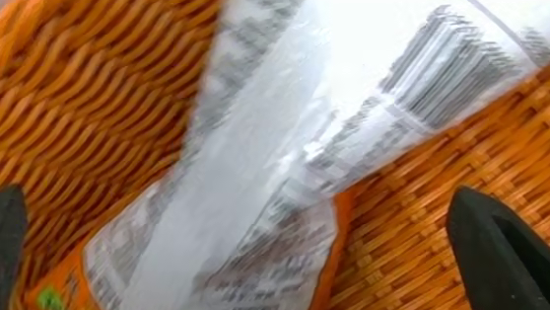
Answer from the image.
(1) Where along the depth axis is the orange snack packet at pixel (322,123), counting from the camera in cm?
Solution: I'd estimate 14.6cm.
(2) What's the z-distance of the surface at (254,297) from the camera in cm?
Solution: The surface at (254,297) sits about 16.8cm away.
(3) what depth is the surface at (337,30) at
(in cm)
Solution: That's 14.6cm.
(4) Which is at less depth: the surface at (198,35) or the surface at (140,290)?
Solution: The surface at (140,290), by the look of it.
